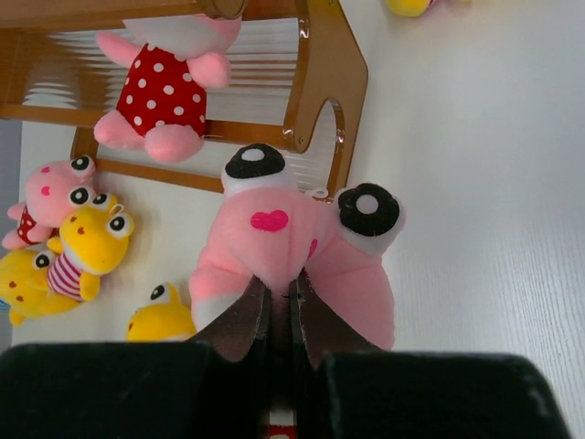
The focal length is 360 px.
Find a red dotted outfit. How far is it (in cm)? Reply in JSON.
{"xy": [161, 95], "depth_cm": 30.2}
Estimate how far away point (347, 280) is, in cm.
14.7
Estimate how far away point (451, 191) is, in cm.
40.1
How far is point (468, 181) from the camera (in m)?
0.394
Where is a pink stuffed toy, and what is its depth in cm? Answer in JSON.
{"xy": [177, 61], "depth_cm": 30.2}
